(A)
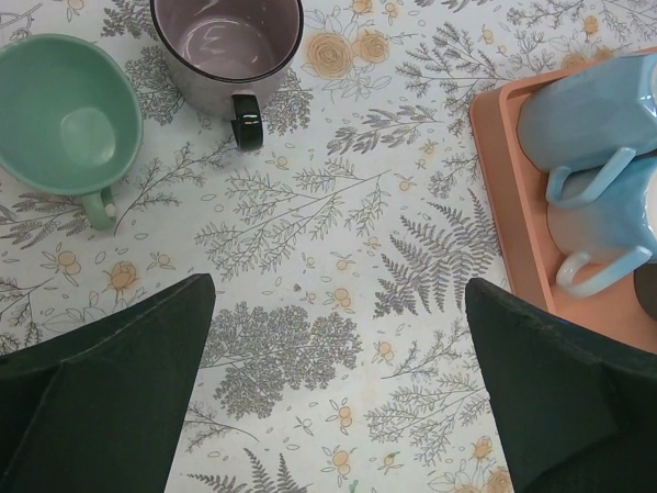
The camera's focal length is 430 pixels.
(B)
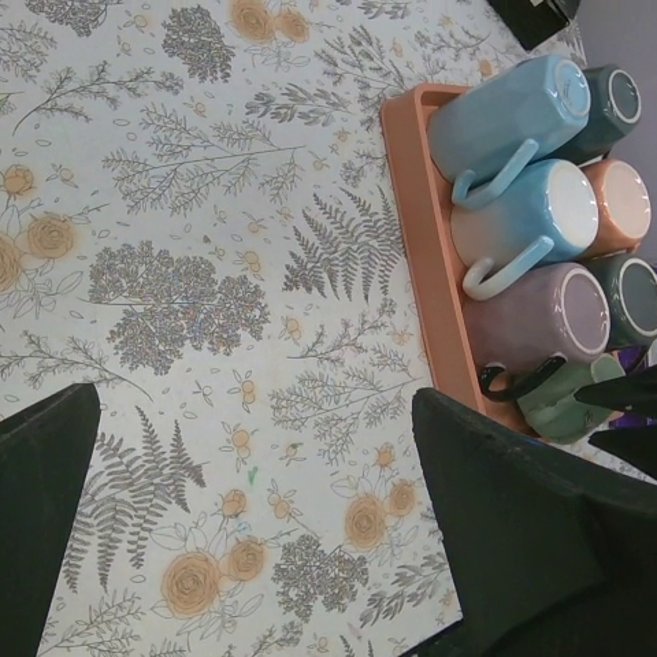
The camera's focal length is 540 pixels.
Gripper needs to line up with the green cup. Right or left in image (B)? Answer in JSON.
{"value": "right"}
